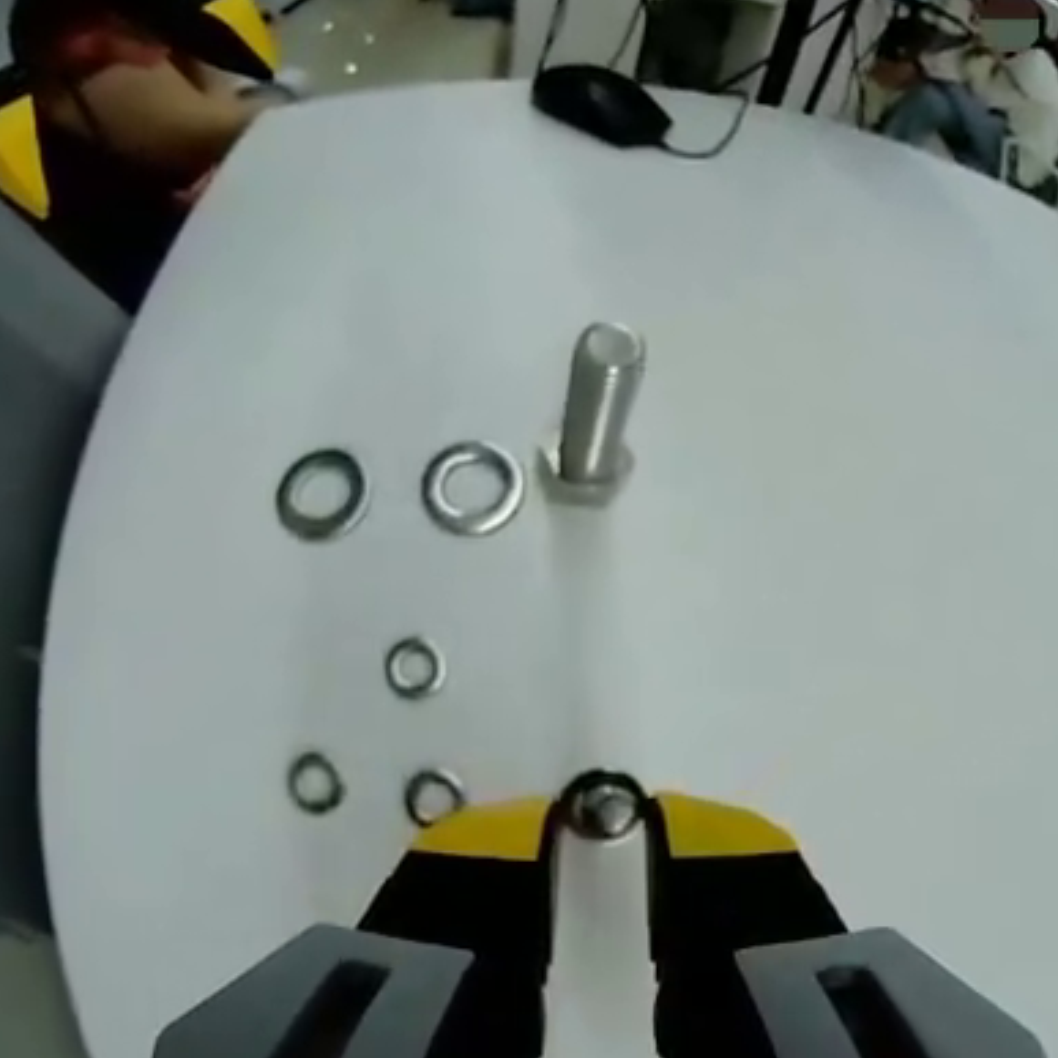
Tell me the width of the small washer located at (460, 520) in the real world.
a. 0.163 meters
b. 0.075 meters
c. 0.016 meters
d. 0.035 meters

d. 0.035 meters

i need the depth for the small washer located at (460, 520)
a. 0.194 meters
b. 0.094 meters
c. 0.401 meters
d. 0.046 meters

a. 0.194 meters

